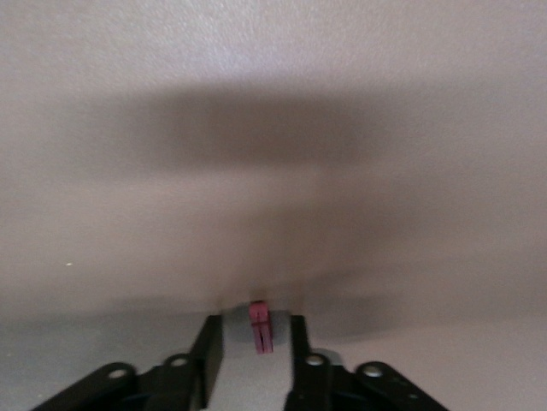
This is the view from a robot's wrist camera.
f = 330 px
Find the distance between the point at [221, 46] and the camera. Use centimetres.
11.5

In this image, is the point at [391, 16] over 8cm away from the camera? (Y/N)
Y

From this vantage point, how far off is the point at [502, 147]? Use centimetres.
13.4

